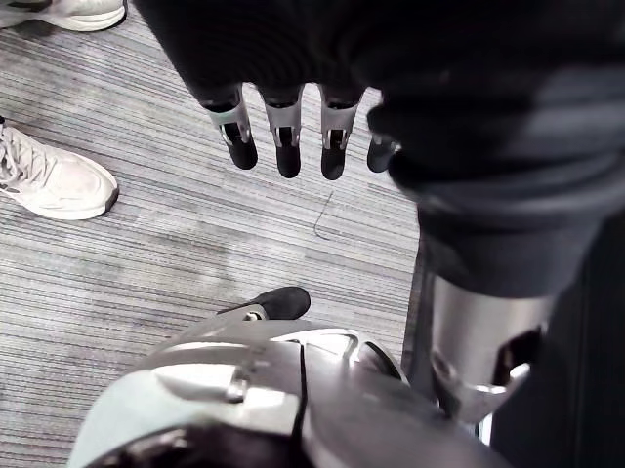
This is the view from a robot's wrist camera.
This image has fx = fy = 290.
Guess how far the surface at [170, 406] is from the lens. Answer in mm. That's 86 millimeters.
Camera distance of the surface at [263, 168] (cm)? 60.7 centimeters, roughly.
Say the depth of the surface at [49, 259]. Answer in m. Depth: 0.480 meters.
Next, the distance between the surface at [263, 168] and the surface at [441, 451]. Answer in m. Around 0.589 meters.
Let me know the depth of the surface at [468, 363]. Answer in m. About 0.085 meters from the camera.
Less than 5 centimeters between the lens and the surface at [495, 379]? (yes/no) no
